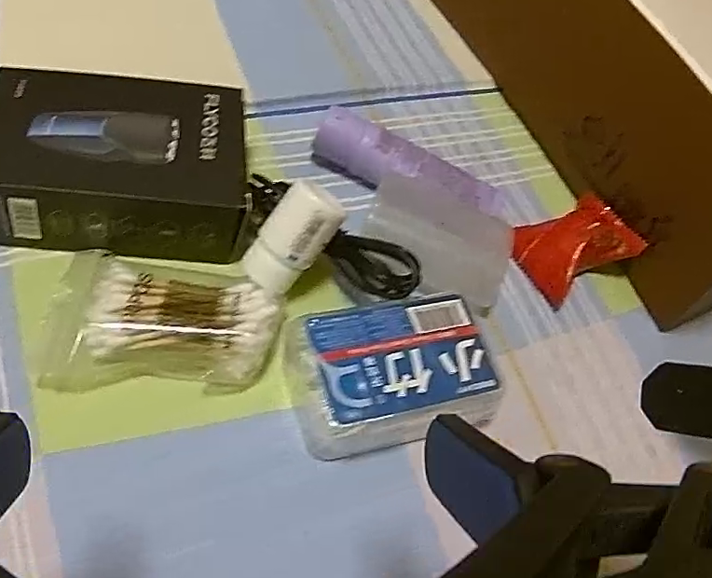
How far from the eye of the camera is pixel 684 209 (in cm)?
32.6

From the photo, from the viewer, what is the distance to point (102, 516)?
0.240m

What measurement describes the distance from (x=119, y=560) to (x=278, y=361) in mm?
108

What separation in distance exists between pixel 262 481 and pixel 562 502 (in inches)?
7.59

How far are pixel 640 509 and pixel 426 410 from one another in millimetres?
181

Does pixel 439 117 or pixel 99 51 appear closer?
pixel 99 51

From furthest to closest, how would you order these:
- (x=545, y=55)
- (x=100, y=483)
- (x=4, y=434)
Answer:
(x=545, y=55) → (x=100, y=483) → (x=4, y=434)

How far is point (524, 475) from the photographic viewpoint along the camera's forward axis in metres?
0.108

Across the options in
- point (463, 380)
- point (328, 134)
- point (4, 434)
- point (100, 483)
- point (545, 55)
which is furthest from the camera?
point (545, 55)

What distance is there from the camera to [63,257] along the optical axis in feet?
0.974

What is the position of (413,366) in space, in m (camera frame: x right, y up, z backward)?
(0.023, -0.031, -0.277)

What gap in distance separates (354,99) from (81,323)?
217mm

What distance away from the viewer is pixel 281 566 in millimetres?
248

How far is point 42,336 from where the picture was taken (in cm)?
27.4

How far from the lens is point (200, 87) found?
0.316 meters

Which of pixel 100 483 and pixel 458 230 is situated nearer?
pixel 100 483

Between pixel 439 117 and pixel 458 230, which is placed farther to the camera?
pixel 439 117

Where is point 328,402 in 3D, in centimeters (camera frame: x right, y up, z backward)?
(-1.0, -4.2, -26.0)

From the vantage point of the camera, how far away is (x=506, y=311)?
1.125ft

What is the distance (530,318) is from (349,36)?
8.59 inches

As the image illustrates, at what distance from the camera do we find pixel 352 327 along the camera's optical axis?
279mm

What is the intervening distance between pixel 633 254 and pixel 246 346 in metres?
0.214

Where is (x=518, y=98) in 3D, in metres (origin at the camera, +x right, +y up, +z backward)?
(0.107, 0.119, -0.426)
